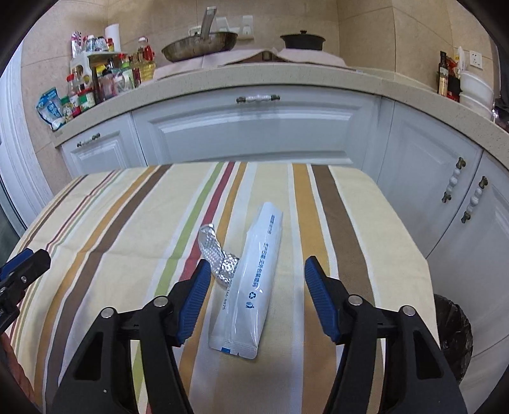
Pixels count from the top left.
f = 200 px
How wide must the gripper open to fit around the long white plastic wrapper at pixel (235, 334)?
(1) 0.028 m
(2) 0.048 m
(3) 0.010 m
(4) 0.017 m
(1)
I want to know how far the foil at pixel (223, 263) is from the camera.
(1) 0.079 m
(2) 0.159 m
(2)
Camera distance of the long white plastic wrapper at pixel (235, 334)?
(1) 0.104 m
(2) 0.066 m
(3) 0.163 m
(1)
For the log: distance between the long white plastic wrapper at pixel (235, 334) and the foil at pixel (223, 263)?
(1) 0.045 m
(2) 0.066 m
(3) 0.096 m
(2)
